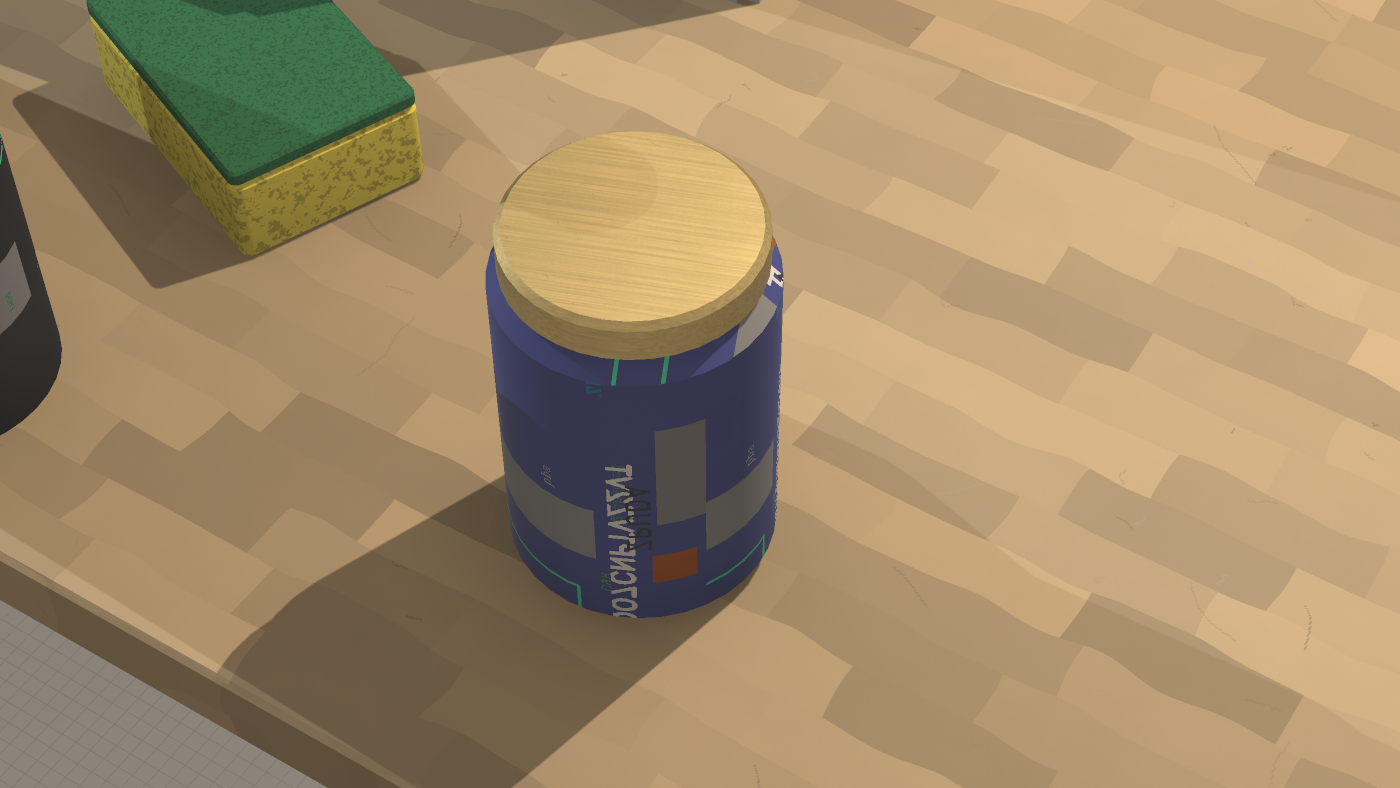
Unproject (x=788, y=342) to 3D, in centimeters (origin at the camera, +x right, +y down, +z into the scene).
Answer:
(2.9, -1.7, 83.3)

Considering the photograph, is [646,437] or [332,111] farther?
[332,111]

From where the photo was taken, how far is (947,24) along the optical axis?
93.5 cm

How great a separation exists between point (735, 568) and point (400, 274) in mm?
176

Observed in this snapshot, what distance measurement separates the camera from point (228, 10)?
88.1cm

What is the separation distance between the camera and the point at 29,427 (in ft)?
2.661

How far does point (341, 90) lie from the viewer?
2.802 ft

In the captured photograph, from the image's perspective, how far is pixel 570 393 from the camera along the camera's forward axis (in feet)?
2.234

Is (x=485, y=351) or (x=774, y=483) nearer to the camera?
(x=774, y=483)

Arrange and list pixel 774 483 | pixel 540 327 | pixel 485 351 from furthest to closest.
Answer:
1. pixel 485 351
2. pixel 774 483
3. pixel 540 327

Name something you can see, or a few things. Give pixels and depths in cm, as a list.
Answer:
- sponge (262, 107): 84.9 cm

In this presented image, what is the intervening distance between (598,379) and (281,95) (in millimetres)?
233

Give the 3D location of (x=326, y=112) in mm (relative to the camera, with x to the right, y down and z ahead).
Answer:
(-125, -94, 847)

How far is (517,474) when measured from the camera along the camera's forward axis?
73.3cm

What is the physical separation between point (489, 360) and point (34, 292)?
0.146 m

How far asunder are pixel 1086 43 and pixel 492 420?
27.5 cm

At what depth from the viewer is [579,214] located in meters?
0.687

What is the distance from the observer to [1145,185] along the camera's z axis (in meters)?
0.880
